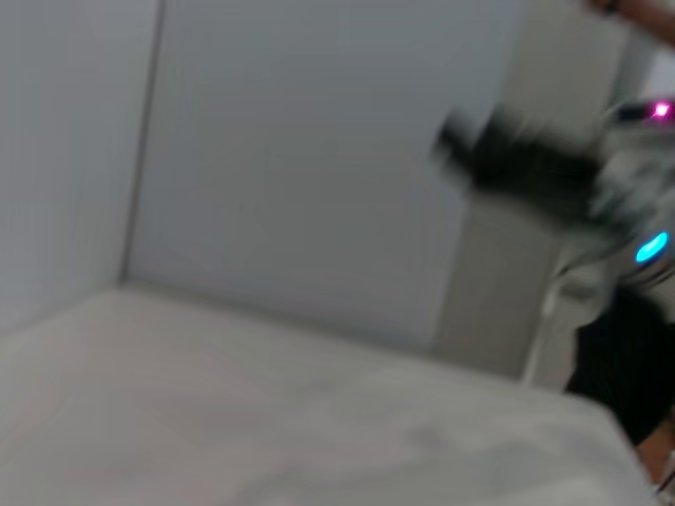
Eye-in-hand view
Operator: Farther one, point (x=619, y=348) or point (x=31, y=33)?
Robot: point (x=619, y=348)
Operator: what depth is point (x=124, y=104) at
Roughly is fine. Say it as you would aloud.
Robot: seventy centimetres
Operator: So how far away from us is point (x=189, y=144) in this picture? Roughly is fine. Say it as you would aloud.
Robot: seventy-six centimetres
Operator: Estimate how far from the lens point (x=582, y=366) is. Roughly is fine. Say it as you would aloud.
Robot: one hundred five centimetres
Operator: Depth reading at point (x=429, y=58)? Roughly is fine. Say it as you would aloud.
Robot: seventy-one centimetres
